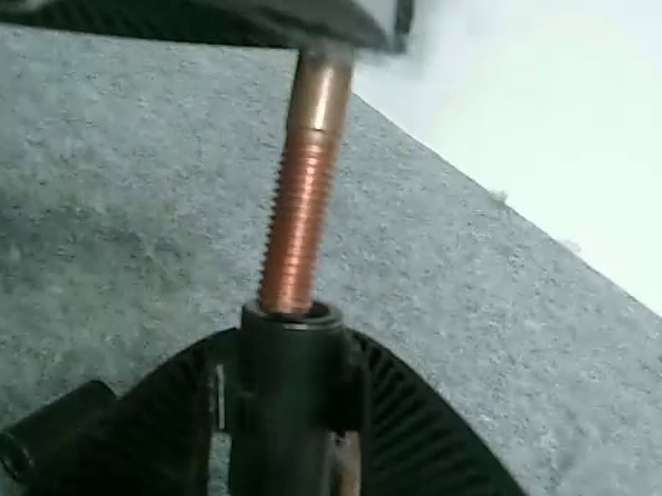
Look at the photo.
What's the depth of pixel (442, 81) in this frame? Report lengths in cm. 50.2
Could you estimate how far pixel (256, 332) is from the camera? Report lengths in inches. 4.4
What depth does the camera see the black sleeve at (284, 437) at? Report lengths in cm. 11.4
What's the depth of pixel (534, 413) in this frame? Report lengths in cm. 31.0
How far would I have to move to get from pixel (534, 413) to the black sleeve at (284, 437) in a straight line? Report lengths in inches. 8.9
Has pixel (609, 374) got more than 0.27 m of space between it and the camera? Yes.
